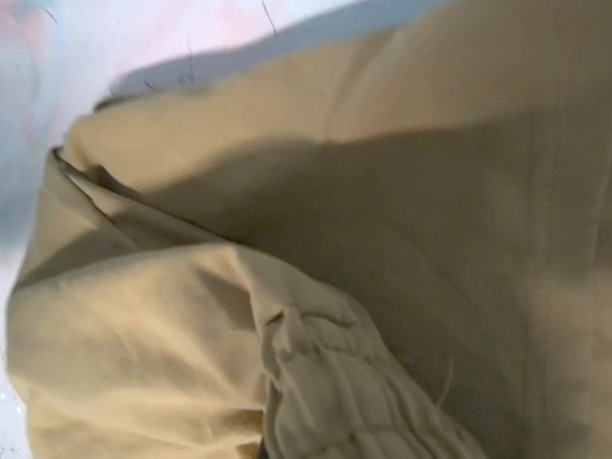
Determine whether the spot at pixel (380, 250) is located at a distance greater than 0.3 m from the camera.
No
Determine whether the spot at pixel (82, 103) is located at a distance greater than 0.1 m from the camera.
Yes
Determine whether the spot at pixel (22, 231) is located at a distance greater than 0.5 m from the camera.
No
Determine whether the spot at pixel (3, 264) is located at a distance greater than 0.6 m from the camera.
No
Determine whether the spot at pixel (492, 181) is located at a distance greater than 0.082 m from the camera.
Yes
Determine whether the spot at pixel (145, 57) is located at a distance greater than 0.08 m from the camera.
Yes
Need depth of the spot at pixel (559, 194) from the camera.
0.127 m
